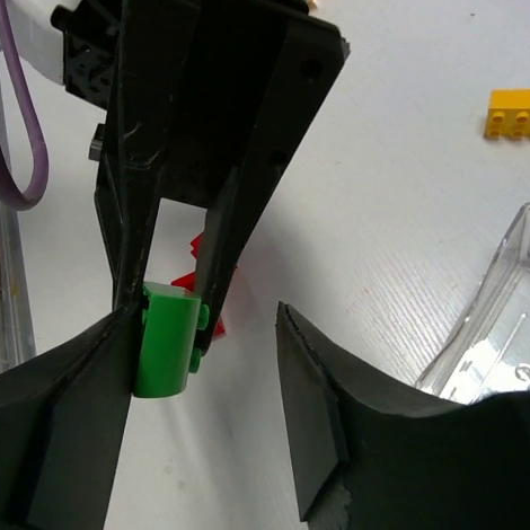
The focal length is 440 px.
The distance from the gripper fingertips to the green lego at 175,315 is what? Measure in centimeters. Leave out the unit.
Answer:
1.7
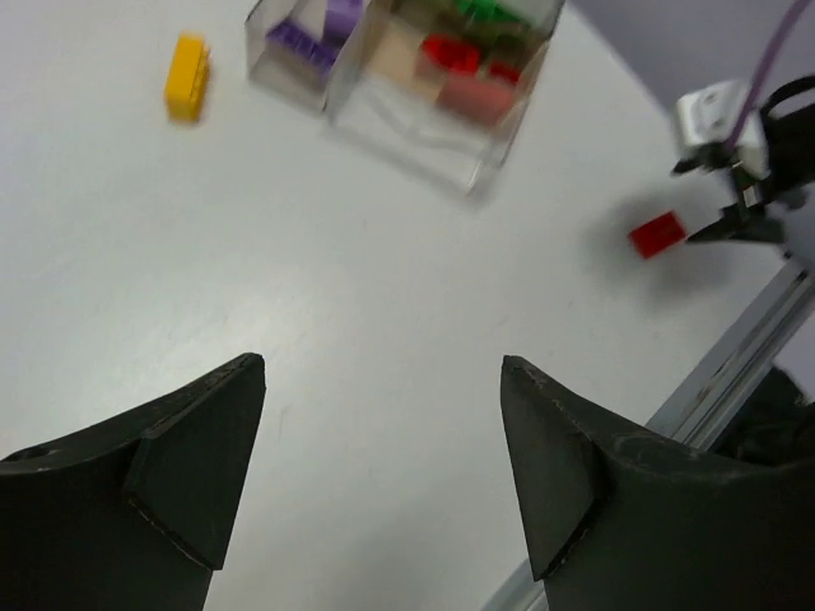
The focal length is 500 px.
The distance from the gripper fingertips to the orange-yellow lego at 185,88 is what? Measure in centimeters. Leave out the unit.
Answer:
35.1
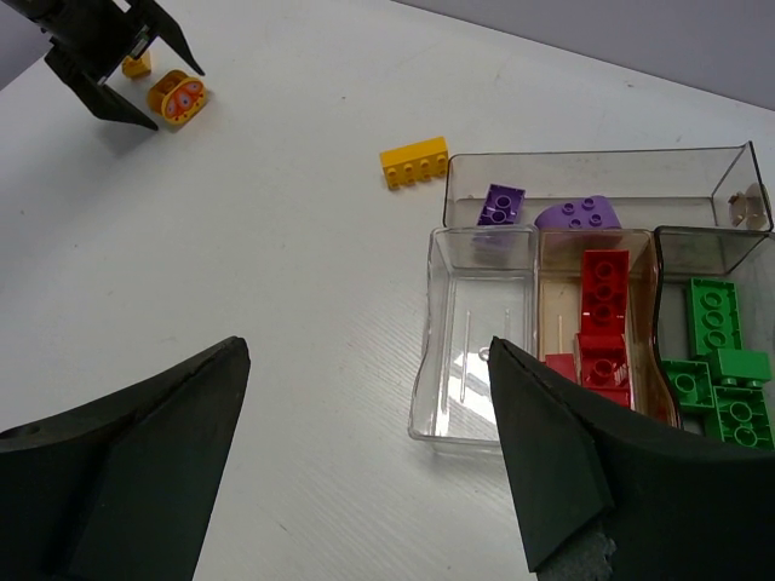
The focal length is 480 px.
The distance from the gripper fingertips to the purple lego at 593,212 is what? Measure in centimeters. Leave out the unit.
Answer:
29.4
